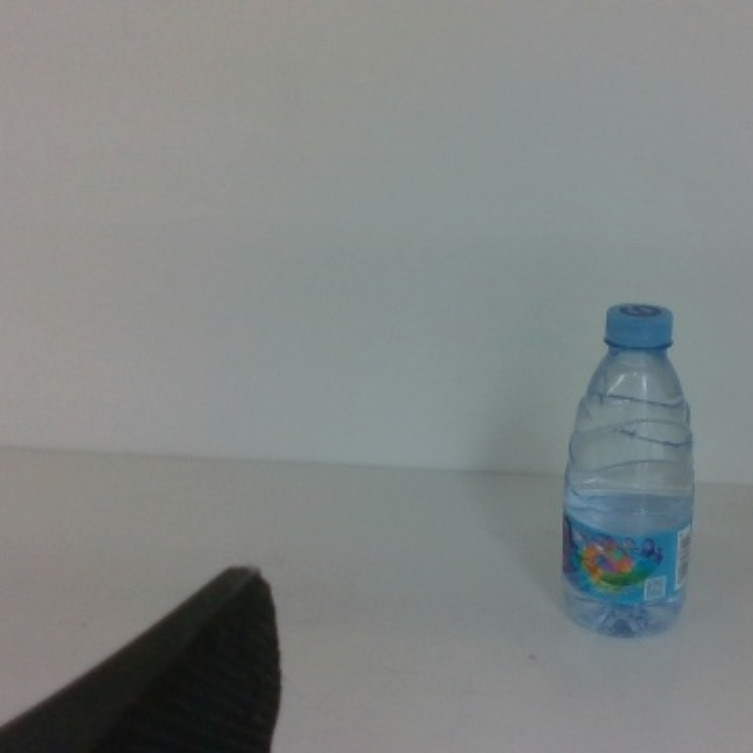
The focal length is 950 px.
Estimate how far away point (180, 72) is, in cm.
61.0
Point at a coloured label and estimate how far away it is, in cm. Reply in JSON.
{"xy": [626, 563], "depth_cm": 46.5}
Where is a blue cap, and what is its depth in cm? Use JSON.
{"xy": [636, 325], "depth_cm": 43.8}
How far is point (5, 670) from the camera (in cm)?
44.7
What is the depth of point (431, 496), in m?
0.639
